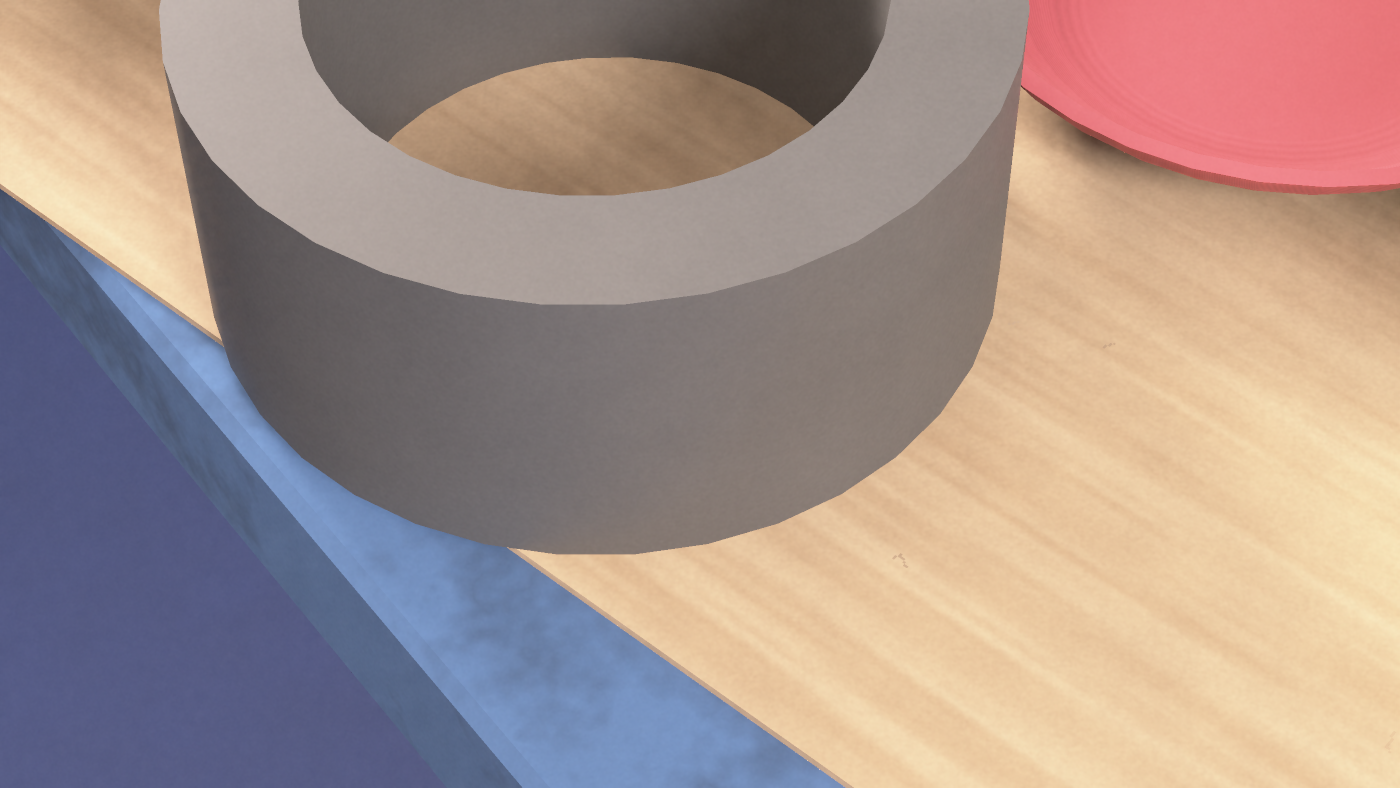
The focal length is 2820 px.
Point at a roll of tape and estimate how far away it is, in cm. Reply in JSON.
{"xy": [598, 305], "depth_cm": 32.7}
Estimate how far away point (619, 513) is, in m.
0.357
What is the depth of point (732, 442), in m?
0.351
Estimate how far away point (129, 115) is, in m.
0.416
